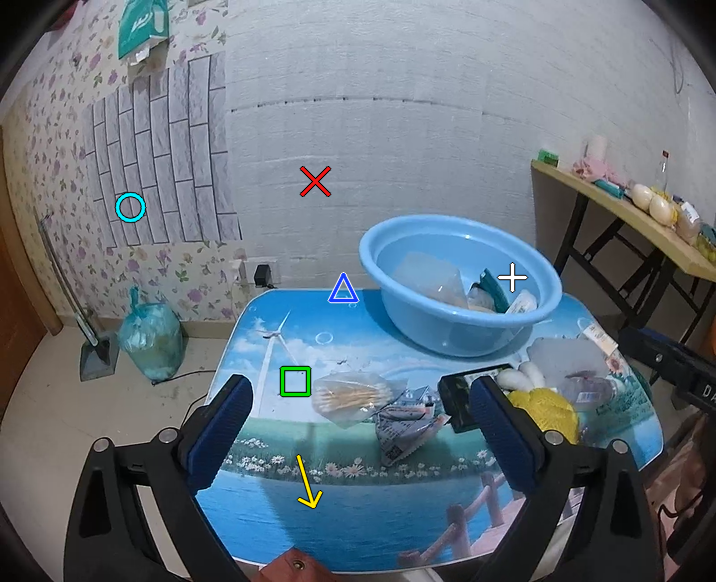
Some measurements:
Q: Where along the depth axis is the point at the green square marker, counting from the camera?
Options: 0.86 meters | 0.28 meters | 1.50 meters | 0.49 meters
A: 0.28 meters
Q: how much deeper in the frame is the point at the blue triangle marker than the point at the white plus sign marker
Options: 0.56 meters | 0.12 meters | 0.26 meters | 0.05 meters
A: 0.56 meters
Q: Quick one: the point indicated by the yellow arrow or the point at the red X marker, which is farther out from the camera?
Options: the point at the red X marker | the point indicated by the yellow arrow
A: the point at the red X marker
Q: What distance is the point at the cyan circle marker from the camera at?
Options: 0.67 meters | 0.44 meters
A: 0.67 meters
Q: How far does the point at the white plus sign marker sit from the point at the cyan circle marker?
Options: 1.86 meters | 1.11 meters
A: 1.11 meters
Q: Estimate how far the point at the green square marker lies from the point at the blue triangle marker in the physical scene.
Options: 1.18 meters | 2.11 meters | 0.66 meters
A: 0.66 meters
